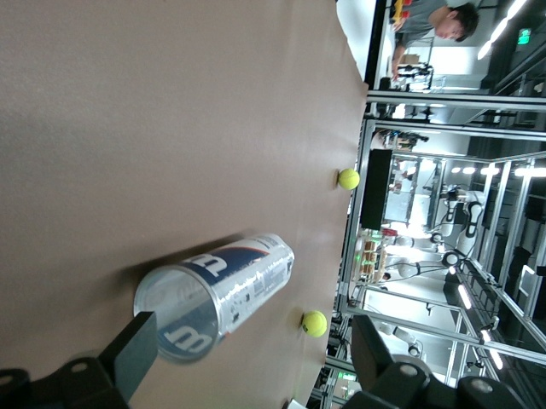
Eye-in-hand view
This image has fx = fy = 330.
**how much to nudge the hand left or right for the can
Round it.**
Approximately 4 cm to the left.

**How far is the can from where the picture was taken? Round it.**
Roughly 25 cm.

